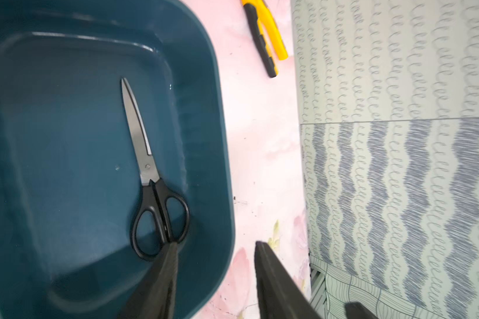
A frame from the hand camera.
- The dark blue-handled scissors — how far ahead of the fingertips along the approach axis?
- approx. 9 cm
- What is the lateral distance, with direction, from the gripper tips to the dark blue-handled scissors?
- left by 6 cm
